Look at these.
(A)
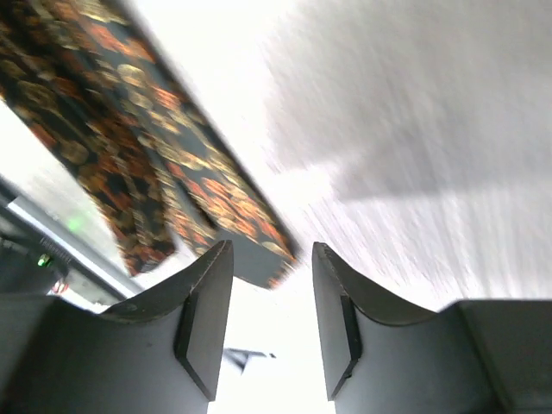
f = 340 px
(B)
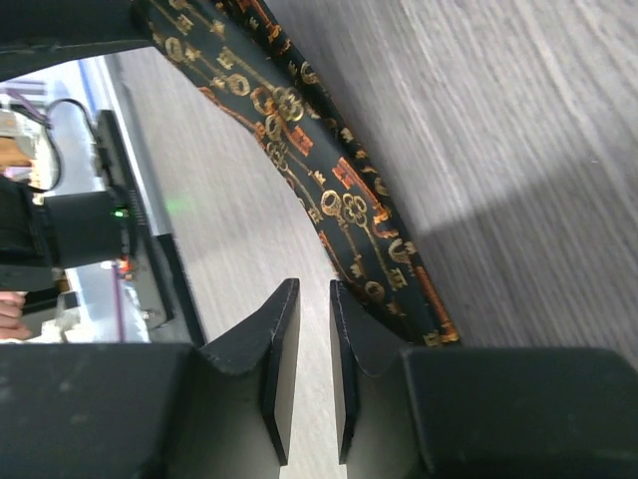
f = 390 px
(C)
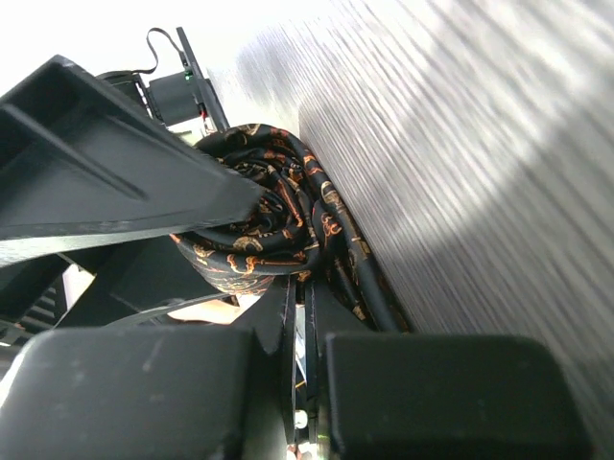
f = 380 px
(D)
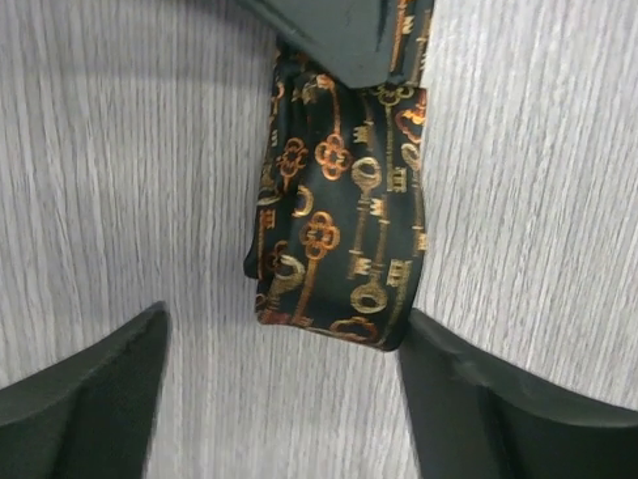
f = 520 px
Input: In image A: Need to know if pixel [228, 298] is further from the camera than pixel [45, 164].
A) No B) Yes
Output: A)
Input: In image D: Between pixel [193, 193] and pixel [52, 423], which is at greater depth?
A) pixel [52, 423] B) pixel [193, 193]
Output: B)
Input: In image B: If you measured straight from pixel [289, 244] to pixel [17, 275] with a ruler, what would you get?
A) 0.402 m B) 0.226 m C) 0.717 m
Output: B)
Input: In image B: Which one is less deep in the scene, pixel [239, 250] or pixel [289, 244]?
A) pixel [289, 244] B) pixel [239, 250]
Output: A)
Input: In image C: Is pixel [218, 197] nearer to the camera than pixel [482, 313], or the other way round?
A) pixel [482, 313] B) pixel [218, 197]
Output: A)
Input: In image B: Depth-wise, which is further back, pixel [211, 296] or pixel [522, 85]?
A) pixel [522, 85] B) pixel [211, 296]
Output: B)
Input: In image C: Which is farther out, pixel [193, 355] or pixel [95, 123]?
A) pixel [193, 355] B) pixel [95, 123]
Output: B)
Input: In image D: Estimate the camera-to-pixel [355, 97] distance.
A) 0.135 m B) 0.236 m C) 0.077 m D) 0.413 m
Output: A)
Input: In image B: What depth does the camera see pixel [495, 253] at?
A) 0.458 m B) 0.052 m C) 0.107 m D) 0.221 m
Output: C)
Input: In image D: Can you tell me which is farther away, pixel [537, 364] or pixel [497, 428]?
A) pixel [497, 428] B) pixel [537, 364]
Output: B)
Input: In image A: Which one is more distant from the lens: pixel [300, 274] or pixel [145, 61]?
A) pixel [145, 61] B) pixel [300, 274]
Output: B)
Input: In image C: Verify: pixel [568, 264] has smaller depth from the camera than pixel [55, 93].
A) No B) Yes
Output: B)
